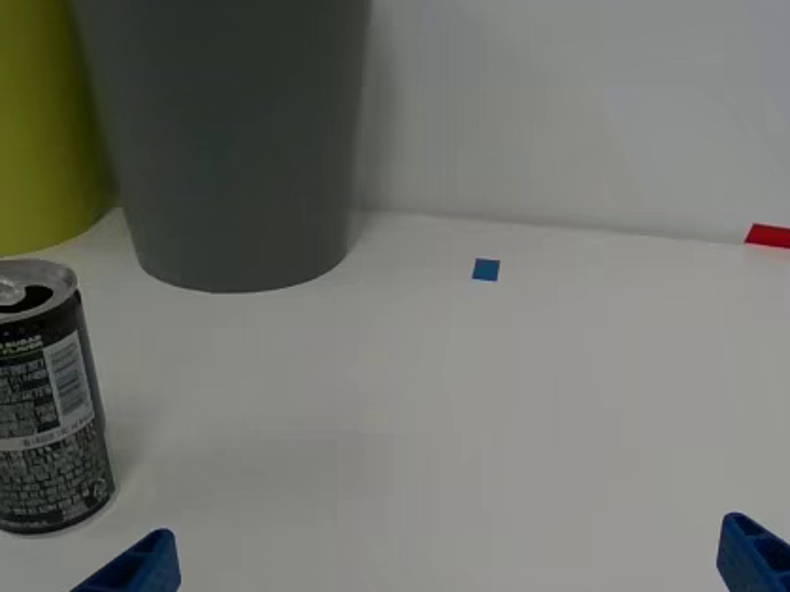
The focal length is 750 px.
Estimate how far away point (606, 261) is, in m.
0.599
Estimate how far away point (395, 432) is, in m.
0.385
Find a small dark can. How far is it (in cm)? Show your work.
Pixel: (55, 455)
Endpoints: (57, 264), (57, 528)
Size in pixels = 528 - 264 = 264 px
Physical size ≈ 10.9 cm
Distance from the camera = focal length · physical size / size in pixels = 750 · 10.9 / 264 = 31.0 cm
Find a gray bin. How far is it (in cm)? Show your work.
Pixel: (227, 95)
Endpoints: (96, 97), (356, 114)
Size in pixels = √((356 - 96)² + (114 - 97)²) = 261 px
Physical size ≈ 16.3 cm
Distance from the camera = focal length · physical size / size in pixels = 750 · 16.3 / 261 = 46.8 cm
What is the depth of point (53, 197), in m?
0.546
